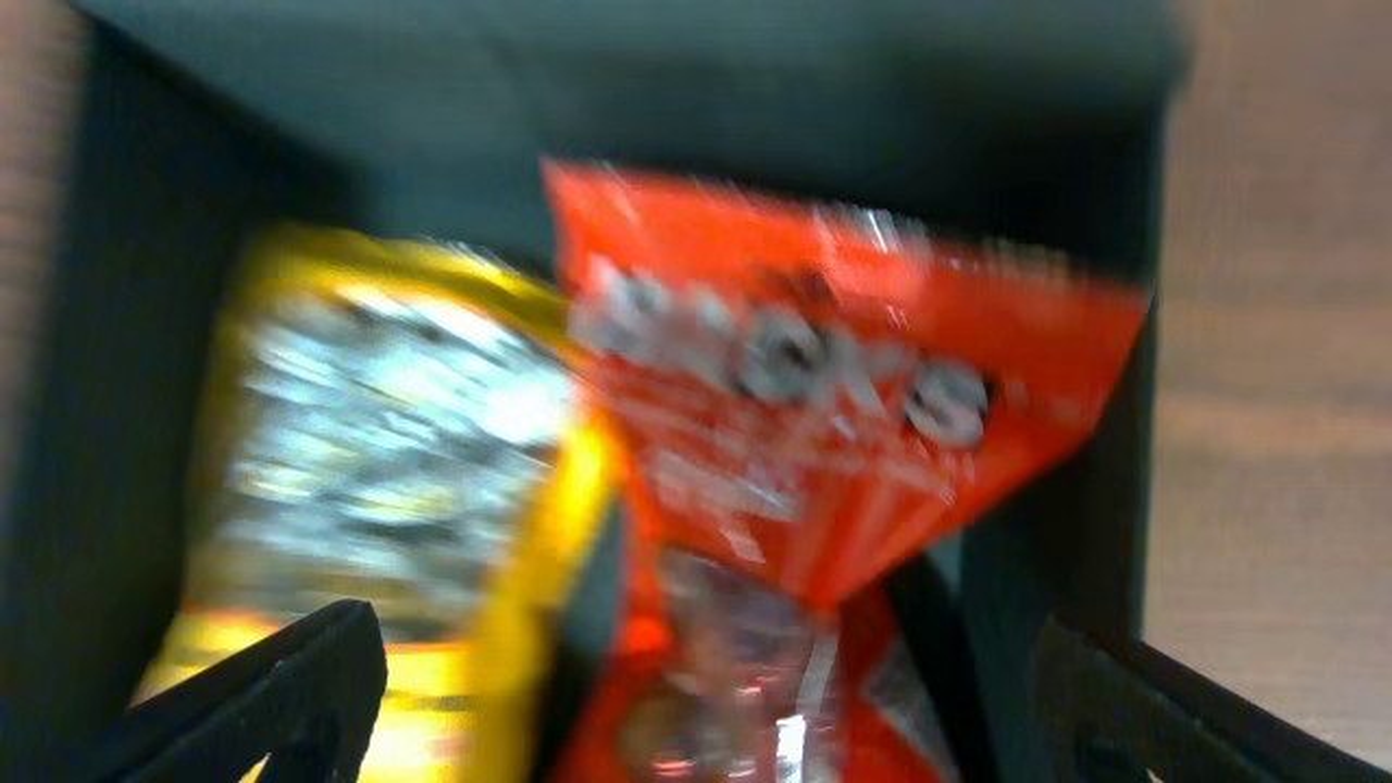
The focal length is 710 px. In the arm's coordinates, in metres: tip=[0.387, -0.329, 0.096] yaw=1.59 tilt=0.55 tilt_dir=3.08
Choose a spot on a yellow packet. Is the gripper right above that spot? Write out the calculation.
Yellow packet: at (403, 464)
Where the gripper would land: (683, 577)
Error right in the picture ~ -0.064 m
Error up in the picture ~ 0.023 m
Picture right, in the arm's axes = (cos(yaw), sin(yaw)) = (cos(1.59), sin(1.59)) = (-0.019, 1.000)
Picture up, in the arm's axes = (-sin(yaw), cos(yaw)) = (-1.000, -0.019)
Move = error right * picture right + error up * picture up = -0.064 * (-0.019, 1.000) + 0.023 * (-1.000, -0.019) = (-0.022, -0.064) m
New position = tip + move = (0.387, -0.329) + (-0.022, -0.064) = (0.365, -0.393) m
Length of the move = sqrt((-0.022)**2 + (-0.064)**2) = 0.068 m
Lined up (within 0.02 m)? 0.068 >= 0.02, so no
